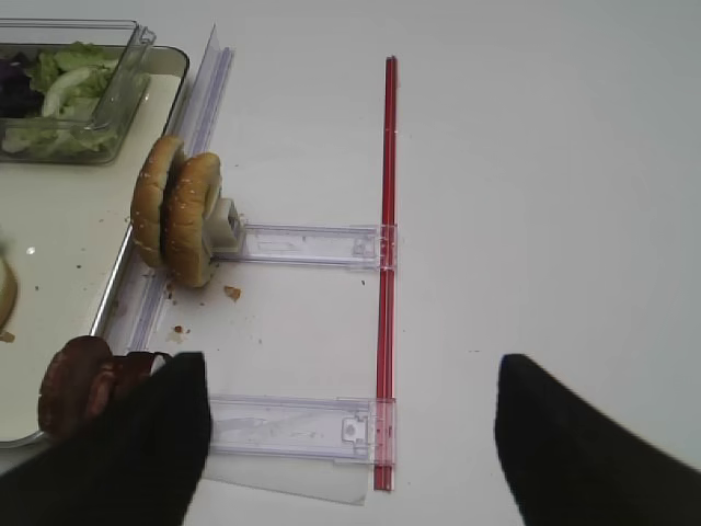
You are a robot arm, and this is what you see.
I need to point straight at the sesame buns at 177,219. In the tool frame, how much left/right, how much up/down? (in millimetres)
106 millimetres left, 31 millimetres down
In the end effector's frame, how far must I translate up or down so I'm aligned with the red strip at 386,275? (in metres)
0.089 metres down
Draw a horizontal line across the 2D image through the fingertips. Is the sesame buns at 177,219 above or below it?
above
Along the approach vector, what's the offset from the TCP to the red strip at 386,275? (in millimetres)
255 millimetres
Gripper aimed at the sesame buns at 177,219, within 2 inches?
no
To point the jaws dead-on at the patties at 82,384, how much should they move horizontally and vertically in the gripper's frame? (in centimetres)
13.9 centimetres left, 9.5 centimetres down
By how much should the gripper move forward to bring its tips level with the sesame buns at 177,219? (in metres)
0.212 metres
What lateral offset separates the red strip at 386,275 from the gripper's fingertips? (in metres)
0.025 metres right
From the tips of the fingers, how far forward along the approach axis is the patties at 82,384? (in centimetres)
13.5 centimetres
